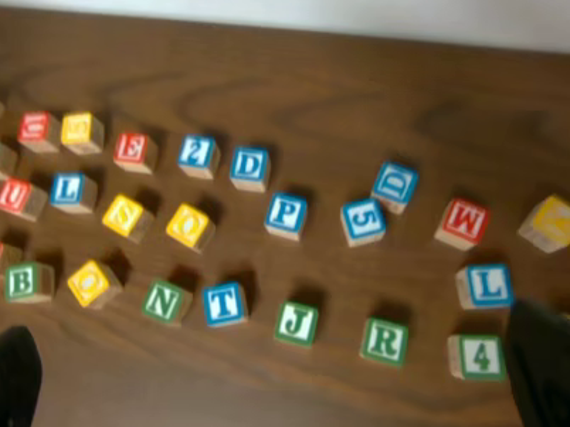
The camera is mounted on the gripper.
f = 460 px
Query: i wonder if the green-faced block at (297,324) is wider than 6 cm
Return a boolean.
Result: false
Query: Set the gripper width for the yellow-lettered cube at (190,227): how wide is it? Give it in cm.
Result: ~3.8 cm
